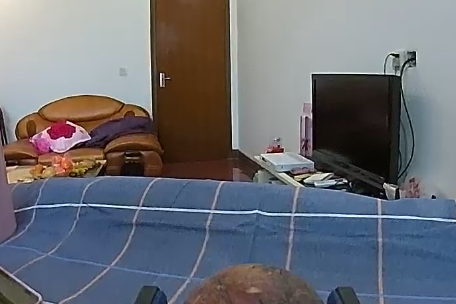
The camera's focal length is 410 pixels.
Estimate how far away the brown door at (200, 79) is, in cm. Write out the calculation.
Physical size ≈ 85.8 cm
Opposite edges: (151, 80), (230, 79)
Size in the image = √((230 − 151)² + (80 − 79)²) = 79 px
Depth = focal length × physical size / size in the image = 410 × 85.8 / 79 = 445.3 cm
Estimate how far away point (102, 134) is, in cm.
342.3
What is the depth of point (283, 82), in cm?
308.1
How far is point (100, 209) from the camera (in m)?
0.473
